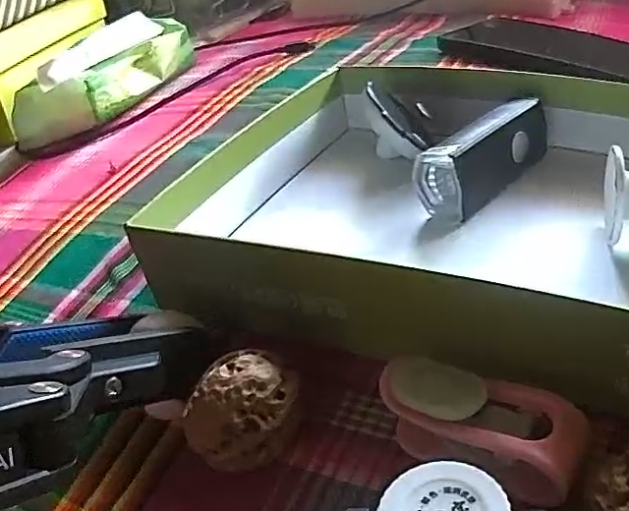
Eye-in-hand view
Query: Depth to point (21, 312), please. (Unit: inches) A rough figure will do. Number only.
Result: 10
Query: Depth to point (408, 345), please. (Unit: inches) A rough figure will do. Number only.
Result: 6
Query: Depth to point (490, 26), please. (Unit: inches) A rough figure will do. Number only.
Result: 16
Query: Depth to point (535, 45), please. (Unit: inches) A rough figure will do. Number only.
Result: 14
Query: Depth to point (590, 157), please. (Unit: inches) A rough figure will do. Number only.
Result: 9
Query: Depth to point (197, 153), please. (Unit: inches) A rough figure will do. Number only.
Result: 13
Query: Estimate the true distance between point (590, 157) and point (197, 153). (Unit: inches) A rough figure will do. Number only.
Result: 8
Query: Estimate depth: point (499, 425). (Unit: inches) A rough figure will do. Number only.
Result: 5
